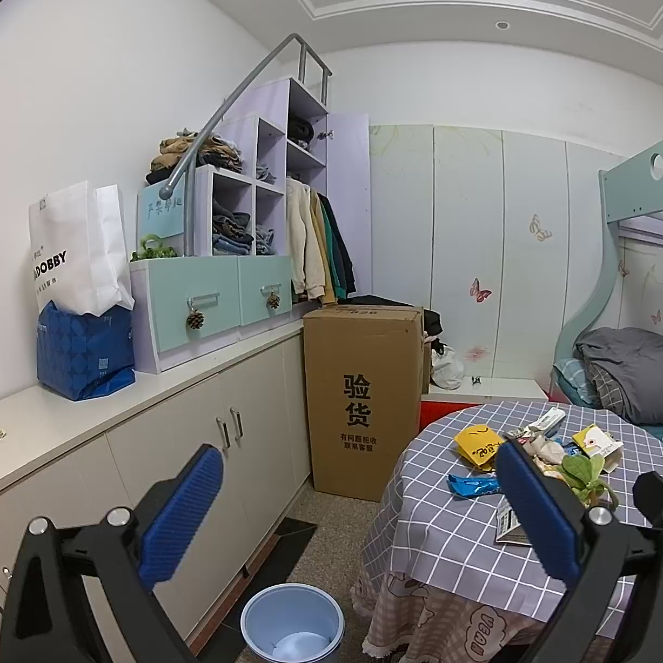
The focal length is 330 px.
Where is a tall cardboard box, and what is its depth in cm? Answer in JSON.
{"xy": [362, 354], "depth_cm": 124.4}
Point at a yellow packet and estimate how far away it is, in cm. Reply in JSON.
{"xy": [479, 442], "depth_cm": 49.5}
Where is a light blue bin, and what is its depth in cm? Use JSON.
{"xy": [293, 625], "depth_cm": 70.3}
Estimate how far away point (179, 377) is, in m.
0.731
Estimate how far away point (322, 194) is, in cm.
173.4
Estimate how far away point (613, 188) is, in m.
1.245
